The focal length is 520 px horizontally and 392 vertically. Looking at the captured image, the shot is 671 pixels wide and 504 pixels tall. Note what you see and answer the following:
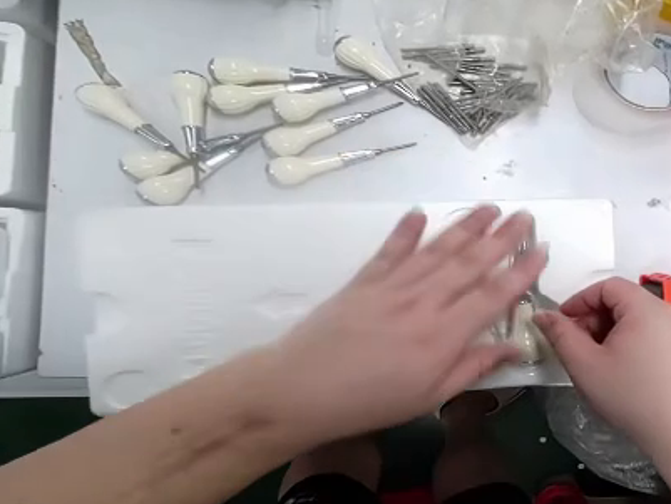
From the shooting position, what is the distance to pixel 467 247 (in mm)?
275

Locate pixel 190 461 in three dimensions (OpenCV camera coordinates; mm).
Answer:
(-54, 113, 247)

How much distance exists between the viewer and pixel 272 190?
475 millimetres

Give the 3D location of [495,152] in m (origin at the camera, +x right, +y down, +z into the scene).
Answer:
(0.131, -0.114, 0.430)

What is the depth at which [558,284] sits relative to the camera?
1.058ft

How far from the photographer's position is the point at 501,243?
0.274 m

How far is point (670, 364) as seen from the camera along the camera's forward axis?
21.4 centimetres

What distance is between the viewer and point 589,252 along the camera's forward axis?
1.043 feet

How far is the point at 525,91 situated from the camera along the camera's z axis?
1.344 feet

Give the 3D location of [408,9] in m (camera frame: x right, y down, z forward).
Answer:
(0.056, -0.255, 0.421)

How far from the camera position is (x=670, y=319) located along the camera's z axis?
22.6 cm

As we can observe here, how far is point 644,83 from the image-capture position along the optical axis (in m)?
0.395
